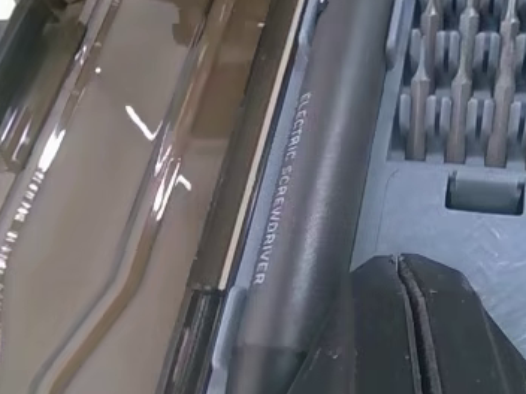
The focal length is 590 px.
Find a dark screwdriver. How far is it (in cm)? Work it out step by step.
Location: (313, 167)
Endpoints: (284, 158), (363, 179)
Apparent size = sqrt((363 - 284)^2 + (179 - 158)^2) = 82 px
Real size: about 1.5 cm
Distance from the camera = focal length * real size / apparent size = 590 * 1.5 / 82 = 10.8 cm
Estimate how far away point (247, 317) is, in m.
0.097
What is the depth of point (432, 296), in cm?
8.2
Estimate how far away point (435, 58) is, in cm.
12.1
